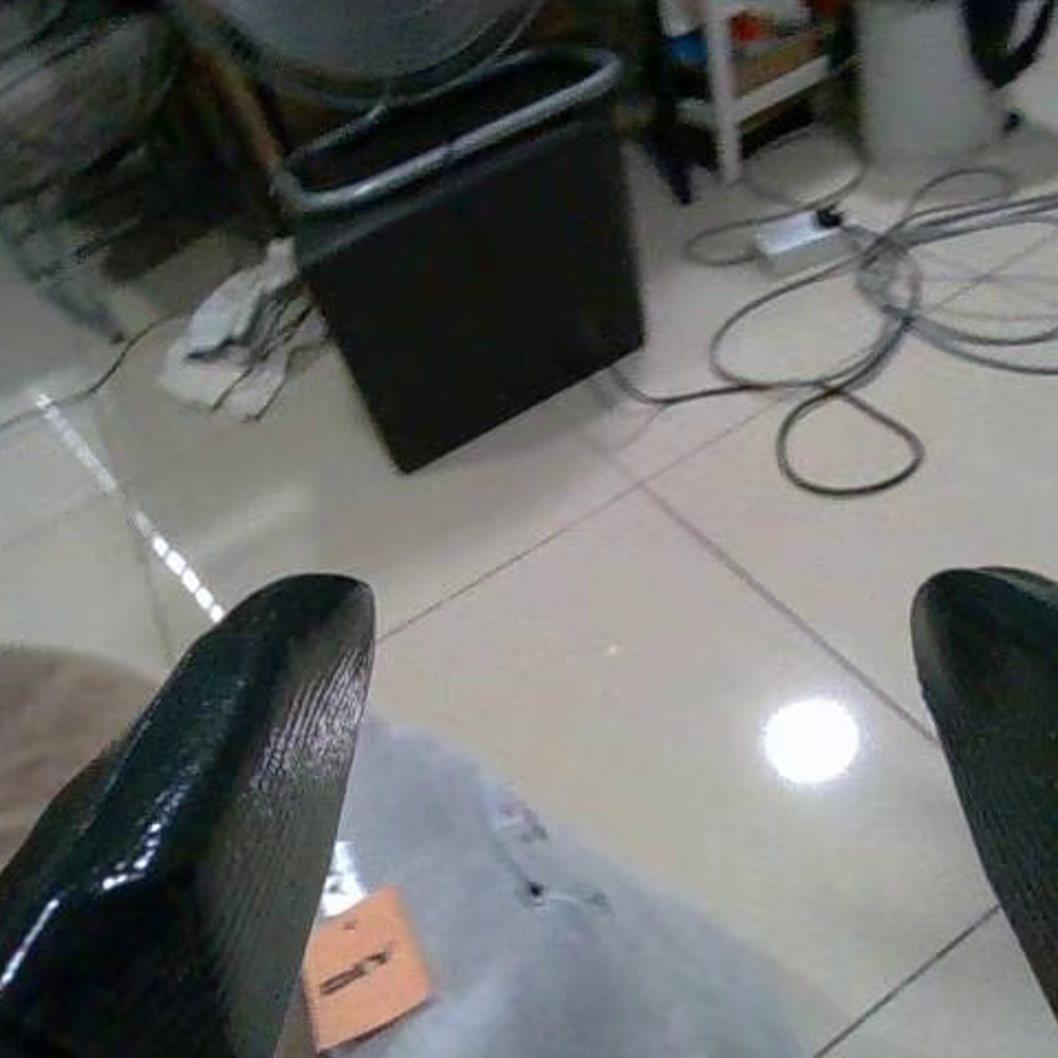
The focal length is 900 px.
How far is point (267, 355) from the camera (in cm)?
134.9
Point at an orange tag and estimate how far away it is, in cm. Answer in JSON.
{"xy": [362, 970], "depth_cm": 33.3}
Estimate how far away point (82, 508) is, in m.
1.237
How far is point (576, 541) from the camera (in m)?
0.979
